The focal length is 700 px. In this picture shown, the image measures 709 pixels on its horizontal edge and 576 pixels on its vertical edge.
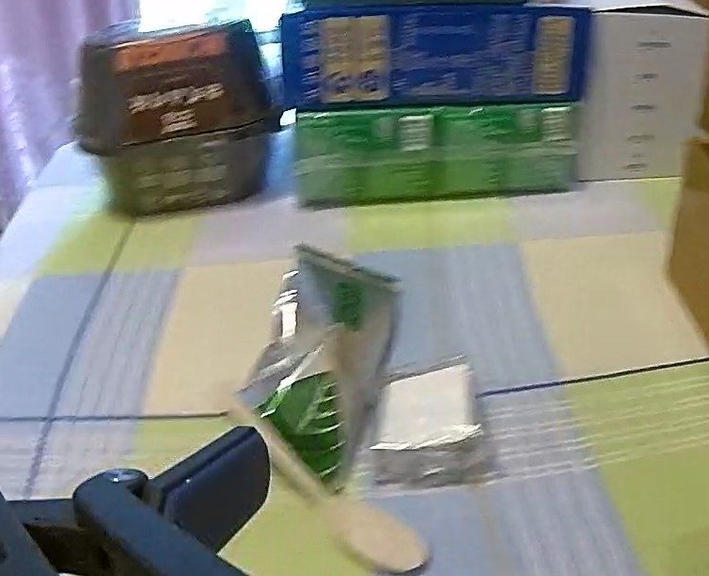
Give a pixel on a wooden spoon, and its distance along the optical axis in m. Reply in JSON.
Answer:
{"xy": [364, 525], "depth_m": 0.371}

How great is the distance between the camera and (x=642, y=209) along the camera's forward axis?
2.025 ft

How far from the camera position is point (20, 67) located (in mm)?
1467

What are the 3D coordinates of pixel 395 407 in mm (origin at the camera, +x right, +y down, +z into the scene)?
(23, 70, 413)

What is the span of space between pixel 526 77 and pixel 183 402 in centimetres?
39.0

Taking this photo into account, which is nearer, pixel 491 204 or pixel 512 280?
pixel 512 280

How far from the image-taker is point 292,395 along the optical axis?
1.346ft

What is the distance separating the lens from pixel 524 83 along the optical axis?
0.586 meters

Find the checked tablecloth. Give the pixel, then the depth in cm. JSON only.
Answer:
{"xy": [590, 322], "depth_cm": 49.8}

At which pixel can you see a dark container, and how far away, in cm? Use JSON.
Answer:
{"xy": [176, 105], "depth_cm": 58.4}

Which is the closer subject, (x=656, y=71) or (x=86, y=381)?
(x=86, y=381)

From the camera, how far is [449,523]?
0.371 metres

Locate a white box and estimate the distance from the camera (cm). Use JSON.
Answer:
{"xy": [646, 87], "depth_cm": 60.3}

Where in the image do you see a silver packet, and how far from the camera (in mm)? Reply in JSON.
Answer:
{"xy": [430, 426], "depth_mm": 392}

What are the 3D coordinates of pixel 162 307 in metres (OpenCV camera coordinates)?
(-0.154, 0.016, 0.545)

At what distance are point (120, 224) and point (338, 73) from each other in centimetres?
25.0

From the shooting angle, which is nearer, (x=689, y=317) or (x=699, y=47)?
(x=689, y=317)

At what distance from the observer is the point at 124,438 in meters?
0.437

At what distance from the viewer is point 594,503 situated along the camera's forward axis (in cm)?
37.1

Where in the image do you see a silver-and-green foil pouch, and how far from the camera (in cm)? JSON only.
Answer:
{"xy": [326, 360], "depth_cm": 42.8}

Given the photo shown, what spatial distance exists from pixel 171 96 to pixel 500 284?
32.2 cm

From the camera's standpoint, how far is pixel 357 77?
582mm

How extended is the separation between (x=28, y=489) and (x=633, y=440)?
15.13 inches
